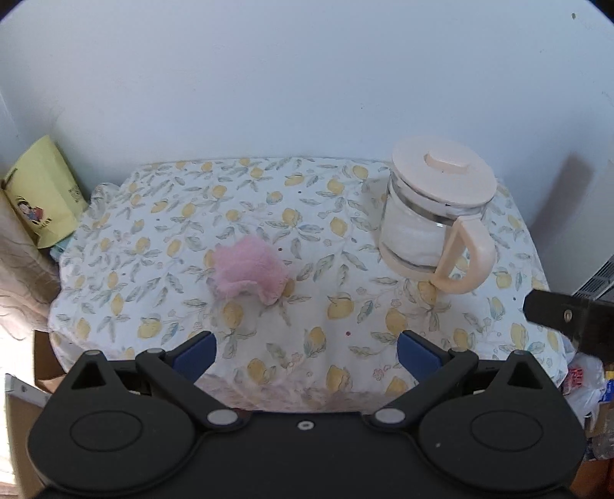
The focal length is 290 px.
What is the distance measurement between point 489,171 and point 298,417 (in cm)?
39.8

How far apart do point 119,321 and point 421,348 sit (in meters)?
0.460

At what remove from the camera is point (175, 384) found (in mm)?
71

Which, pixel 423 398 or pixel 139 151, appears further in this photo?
pixel 139 151

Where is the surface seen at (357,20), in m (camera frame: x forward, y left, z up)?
(0.378, -0.091, 0.434)

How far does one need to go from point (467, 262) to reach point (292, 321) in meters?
0.306

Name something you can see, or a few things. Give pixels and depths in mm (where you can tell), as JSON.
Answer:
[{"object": "yellow-green box", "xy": [42, 192]}, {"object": "crumpled pink cloth", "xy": [250, 271], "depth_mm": 447}, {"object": "table", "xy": [192, 215], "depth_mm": 535}, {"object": "glass jug", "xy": [426, 227]}]

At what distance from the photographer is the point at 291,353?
0.371 meters

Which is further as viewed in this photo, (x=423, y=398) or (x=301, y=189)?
(x=301, y=189)

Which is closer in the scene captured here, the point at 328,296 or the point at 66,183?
the point at 328,296

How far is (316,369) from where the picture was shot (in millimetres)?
357

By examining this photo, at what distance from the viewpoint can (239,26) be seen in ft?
1.310

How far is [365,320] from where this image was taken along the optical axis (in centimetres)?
39.5

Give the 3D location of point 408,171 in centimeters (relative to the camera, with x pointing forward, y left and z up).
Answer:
(33.3, -12.6, 11.3)

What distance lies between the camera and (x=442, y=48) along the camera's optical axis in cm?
39.2

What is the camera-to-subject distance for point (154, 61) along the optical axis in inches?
17.60

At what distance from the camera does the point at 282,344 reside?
0.379 meters

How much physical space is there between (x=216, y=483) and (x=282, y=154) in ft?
2.190
